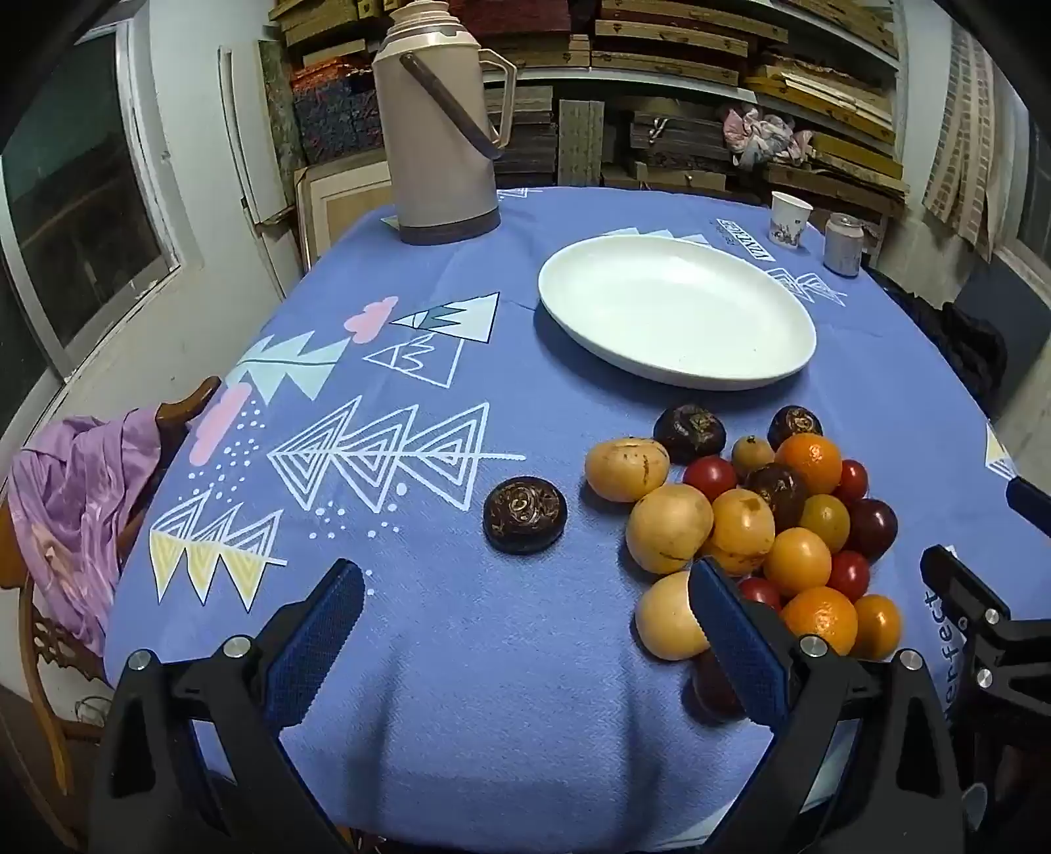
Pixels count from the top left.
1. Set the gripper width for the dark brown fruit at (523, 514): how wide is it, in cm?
4.3 cm
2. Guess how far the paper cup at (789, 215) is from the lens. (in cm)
45.1 cm
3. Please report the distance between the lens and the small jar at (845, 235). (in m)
0.392 m
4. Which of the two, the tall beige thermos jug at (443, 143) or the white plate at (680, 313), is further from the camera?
the tall beige thermos jug
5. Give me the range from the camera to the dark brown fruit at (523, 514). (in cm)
20.2 cm
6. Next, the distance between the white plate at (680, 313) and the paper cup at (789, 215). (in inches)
14.5 in
